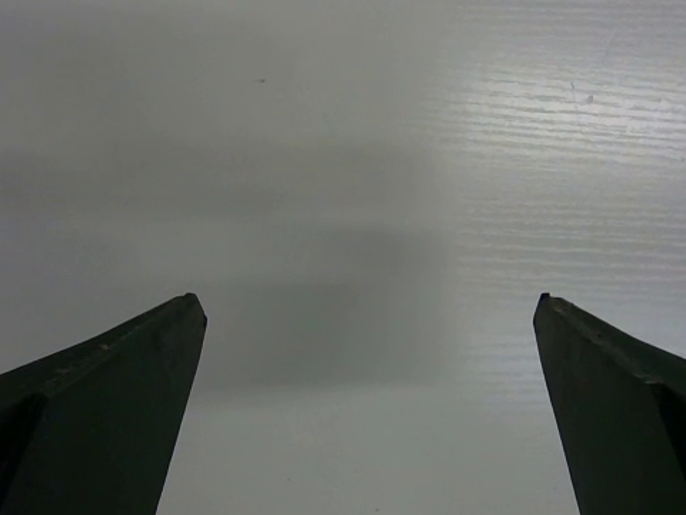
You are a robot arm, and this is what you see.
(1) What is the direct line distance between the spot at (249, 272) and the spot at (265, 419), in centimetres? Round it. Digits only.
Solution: 6
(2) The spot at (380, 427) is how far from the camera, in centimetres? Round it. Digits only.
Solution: 23
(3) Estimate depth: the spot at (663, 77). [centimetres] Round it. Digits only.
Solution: 19
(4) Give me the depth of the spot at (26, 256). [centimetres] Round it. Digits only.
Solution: 21
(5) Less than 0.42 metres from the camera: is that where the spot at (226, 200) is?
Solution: yes
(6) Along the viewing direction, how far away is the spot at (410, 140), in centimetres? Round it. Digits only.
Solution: 20
